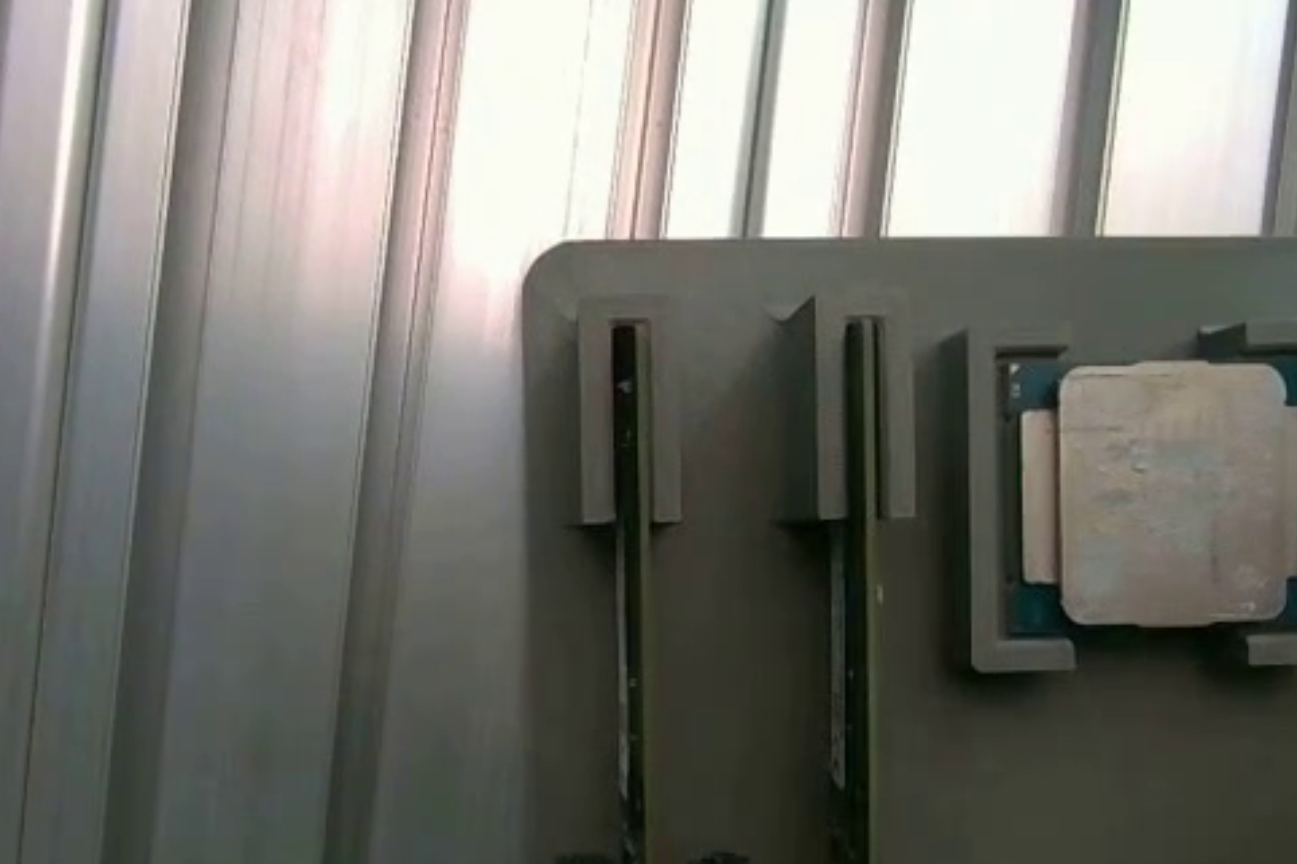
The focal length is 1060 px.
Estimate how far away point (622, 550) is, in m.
0.167
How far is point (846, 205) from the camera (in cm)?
19.1
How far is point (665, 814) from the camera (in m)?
0.184
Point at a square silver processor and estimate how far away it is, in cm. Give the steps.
Pixel: (1179, 453)
Edge pixels: (1166, 362), (1166, 625)
Span in pixels = 625 - 362 = 263 px
Physical span ≈ 4.3 cm
Distance = focal length * physical span / span in pixels = 1060 * 4.3 / 263 = 17.3 cm
